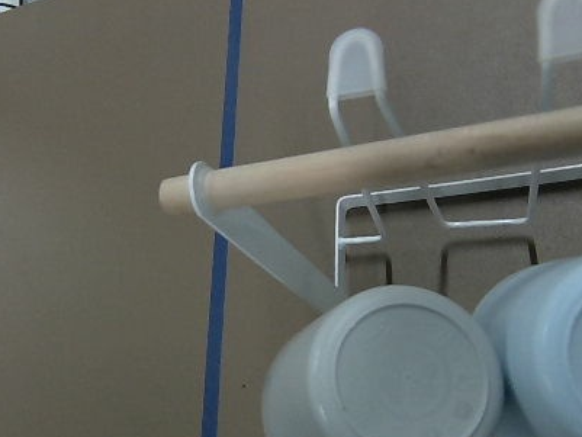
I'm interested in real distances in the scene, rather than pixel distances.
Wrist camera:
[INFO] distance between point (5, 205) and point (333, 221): 10.5 inches
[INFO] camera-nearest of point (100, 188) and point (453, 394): point (453, 394)
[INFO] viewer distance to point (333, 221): 15.5 inches
